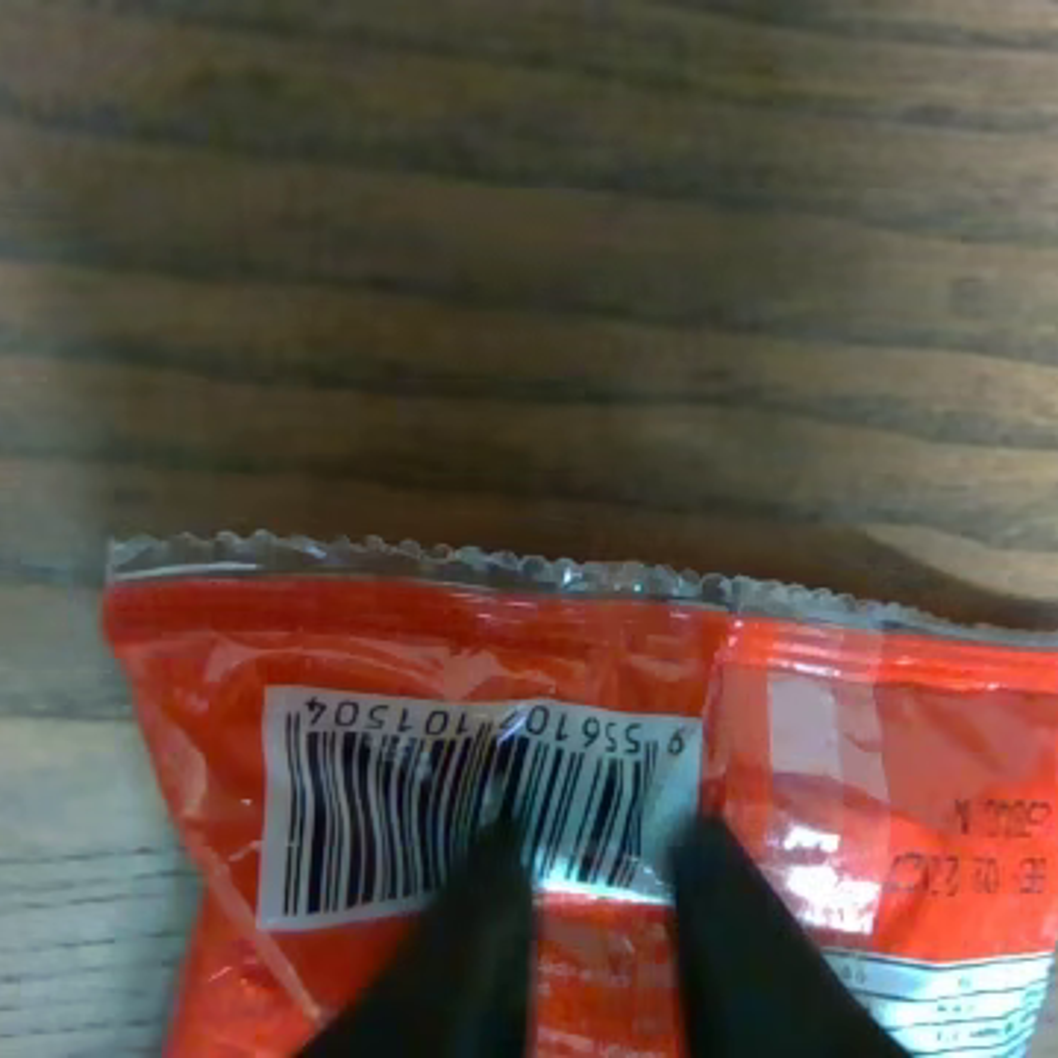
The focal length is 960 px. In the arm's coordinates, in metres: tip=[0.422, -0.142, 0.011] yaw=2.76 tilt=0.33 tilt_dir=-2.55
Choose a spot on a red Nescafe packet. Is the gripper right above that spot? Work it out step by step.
Red Nescafe packet: pixel (398, 689)
Where the gripper would land: (582, 868)
Offset right in the picture ≈ -0.017 m
Offset up in the picture ≈ 0.019 m
Picture right, in the arm's axes = (cos(yaw), sin(yaw)) = (cos(2.76), sin(2.76)) = (-0.928, 0.372)
Picture up, in the arm's axes = (-sin(yaw), cos(yaw)) = (-0.372, -0.928)
Move = offset right × picture right + offset up × picture up = -0.017 × (-0.928, 0.372) + 0.019 × (-0.372, -0.928) = (0.009, -0.024) m
New position = tip + move = (0.422, -0.142) + (0.009, -0.024) = (0.431, -0.166) m
Distance to move = √(0.009² + (-0.024)²) = 0.026 m
Lined up (within 0.02 m)? 0.026 ≥ 0.02, so no
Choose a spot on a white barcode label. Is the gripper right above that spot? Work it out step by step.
White barcode label: pixel (398, 774)
Where the gripper would land: (582, 868)
Offset right in the picture ≈ -0.017 m
Offset up in the picture ≈ 0.010 m
Picture right, in the arm's axes = (cos(yaw), sin(yaw)) = (cos(2.76), sin(2.76)) = (-0.928, 0.372)
Picture up, in the arm's axes = (-sin(yaw), cos(yaw)) = (-0.372, -0.928)
Move = offset right × picture right + offset up × picture up = -0.017 × (-0.928, 0.372) + 0.010 × (-0.372, -0.928) = (0.012, -0.016) m
New position = tip + move = (0.422, -0.142) + (0.012, -0.016) = (0.434, -0.158) m
Distance to move = √(0.012² + (-0.016)²) = 0.02000 m
Lined up (within 0.02 m)? 0.02000 ≥ 0.02, so no
